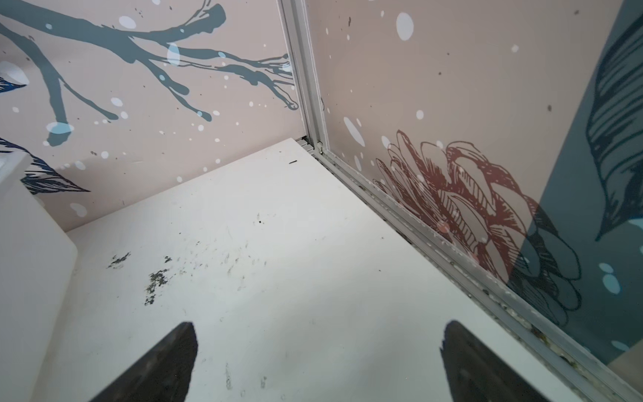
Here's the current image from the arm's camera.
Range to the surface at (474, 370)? From the viewpoint of this photo, the surface at (474, 370) is 3.1 inches away.
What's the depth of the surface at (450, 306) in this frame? As far as I can tell, the surface at (450, 306) is 9.1 inches from the camera.
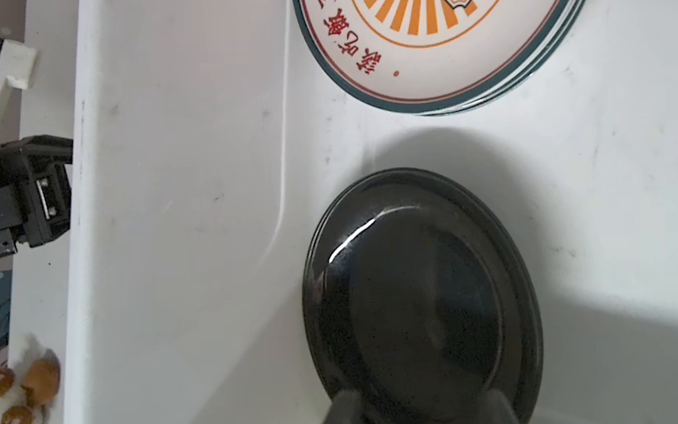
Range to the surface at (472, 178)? From the viewpoint of this photo, the surface at (472, 178) is 11.0 inches away.
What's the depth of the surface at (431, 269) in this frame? As far as I can tell, the surface at (431, 269) is 11.3 inches from the camera.
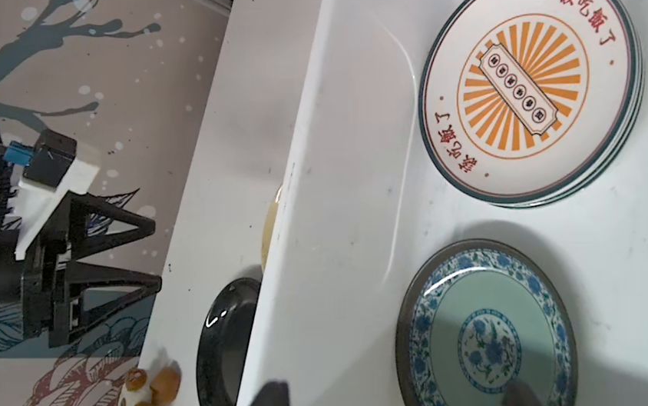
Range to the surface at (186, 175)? From the viewpoint of this photo, the surface at (186, 175) is 34.9 inches away.
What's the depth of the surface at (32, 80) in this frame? As far as I can tell, the surface at (32, 80) is 28.9 inches from the camera.
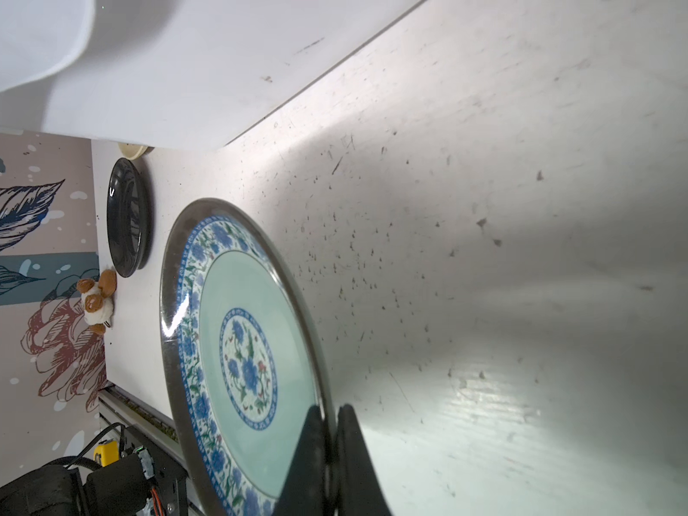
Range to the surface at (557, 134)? From the viewpoint of this photo, the surface at (557, 134) is 4.3 inches away.
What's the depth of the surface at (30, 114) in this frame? As far as I can tell, the surface at (30, 114) is 5.2 inches from the camera.
